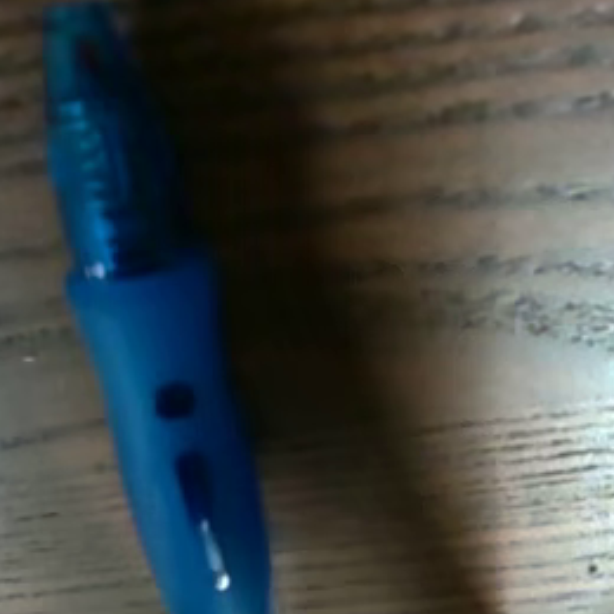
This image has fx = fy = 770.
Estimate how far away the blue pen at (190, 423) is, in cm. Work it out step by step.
Physical size ≈ 1.1 cm
Edge pixels: (115, 442), (239, 411)
Size in the image = √((239 - 115)² + (442 - 411)²) = 128 px
Distance from the camera = focal length · physical size / size in the image = 770 · 1.1 / 128 = 6.6 cm
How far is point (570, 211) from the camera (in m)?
0.062
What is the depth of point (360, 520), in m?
0.081
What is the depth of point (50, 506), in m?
0.081
